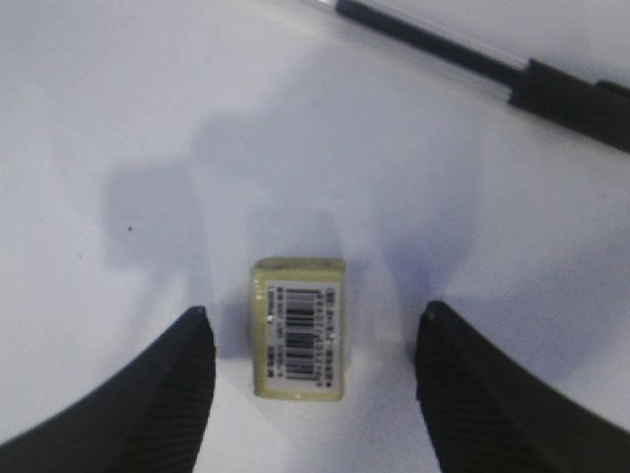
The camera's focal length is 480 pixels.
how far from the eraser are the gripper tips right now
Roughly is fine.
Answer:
About 0.01 m.
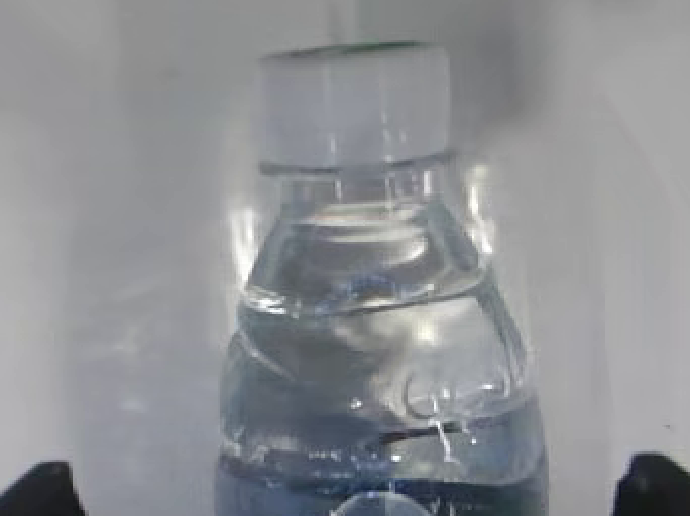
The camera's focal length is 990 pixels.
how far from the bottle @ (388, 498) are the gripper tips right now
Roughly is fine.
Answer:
About 0.04 m.
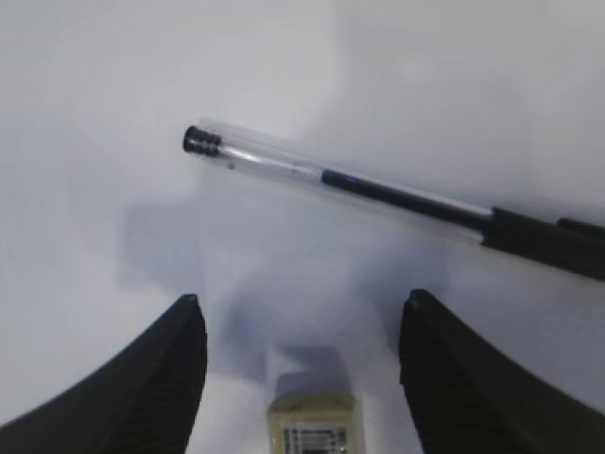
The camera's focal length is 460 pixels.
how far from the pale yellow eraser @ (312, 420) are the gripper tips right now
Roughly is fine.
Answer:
About 0.03 m.
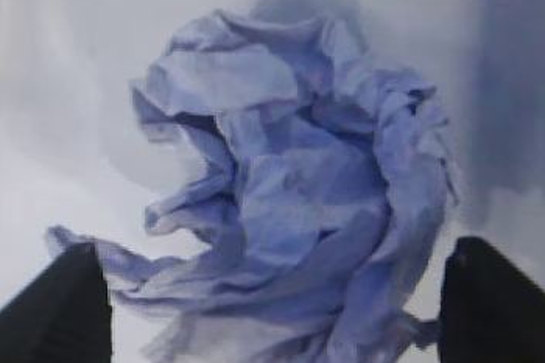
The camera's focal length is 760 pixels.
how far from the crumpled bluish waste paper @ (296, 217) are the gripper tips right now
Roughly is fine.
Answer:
About 0.01 m.
